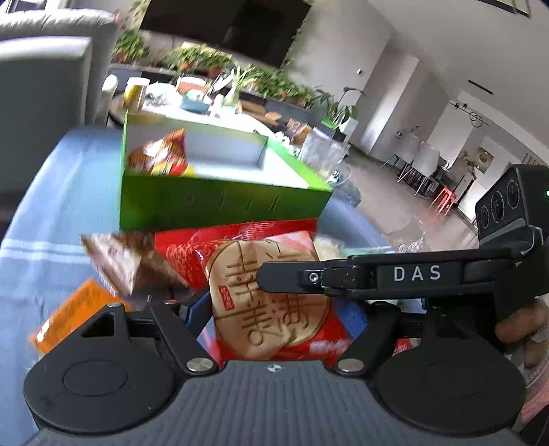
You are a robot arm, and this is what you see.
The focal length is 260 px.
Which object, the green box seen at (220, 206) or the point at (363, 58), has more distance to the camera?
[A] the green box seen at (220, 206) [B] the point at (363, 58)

[B] the point at (363, 58)

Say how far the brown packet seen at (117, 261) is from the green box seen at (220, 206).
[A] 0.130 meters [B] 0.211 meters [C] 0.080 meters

[A] 0.130 meters

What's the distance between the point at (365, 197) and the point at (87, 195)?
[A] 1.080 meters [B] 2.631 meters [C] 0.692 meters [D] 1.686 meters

[B] 2.631 meters

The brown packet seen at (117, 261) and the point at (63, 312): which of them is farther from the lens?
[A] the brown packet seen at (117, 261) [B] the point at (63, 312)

[A] the brown packet seen at (117, 261)

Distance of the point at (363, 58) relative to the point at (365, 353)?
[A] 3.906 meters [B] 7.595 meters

[A] 3.906 meters

